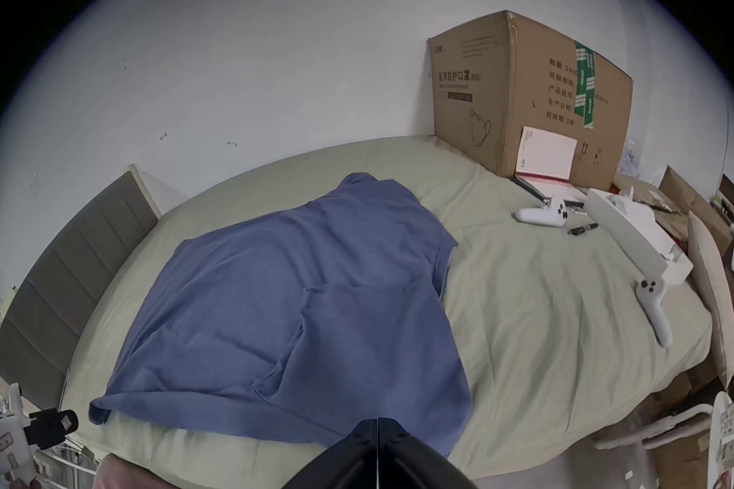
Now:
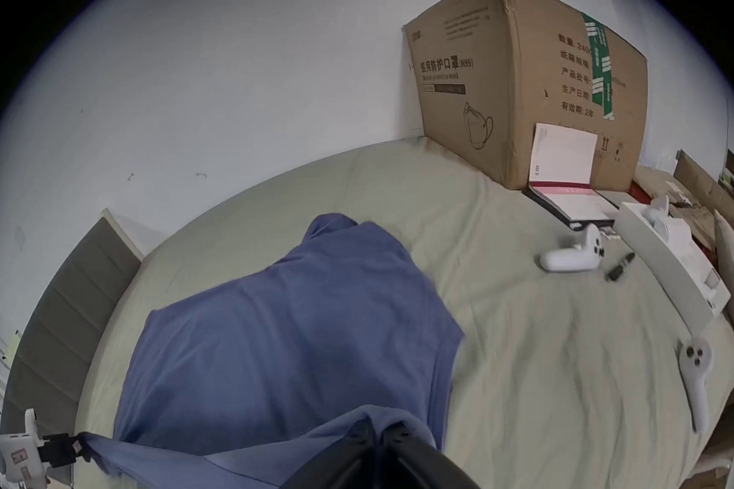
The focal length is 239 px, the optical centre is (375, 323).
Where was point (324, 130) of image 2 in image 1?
[349, 120]
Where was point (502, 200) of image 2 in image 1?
[492, 181]
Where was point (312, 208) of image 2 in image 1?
[339, 173]
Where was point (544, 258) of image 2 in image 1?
[518, 213]
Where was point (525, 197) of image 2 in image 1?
[511, 182]
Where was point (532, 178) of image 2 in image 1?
[518, 169]
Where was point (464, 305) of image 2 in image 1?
[457, 230]
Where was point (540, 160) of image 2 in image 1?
[526, 155]
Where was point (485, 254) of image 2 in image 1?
[474, 207]
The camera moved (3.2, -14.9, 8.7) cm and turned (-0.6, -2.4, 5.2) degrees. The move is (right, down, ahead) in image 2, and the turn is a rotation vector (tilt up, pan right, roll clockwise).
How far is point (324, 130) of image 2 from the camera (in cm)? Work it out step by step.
In image 1: (349, 120)
Lens distortion: too large to triangulate
Estimated depth ≈ 69.5 cm
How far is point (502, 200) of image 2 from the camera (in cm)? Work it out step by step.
In image 1: (492, 181)
Lens distortion: too large to triangulate
Estimated depth ≈ 38.3 cm
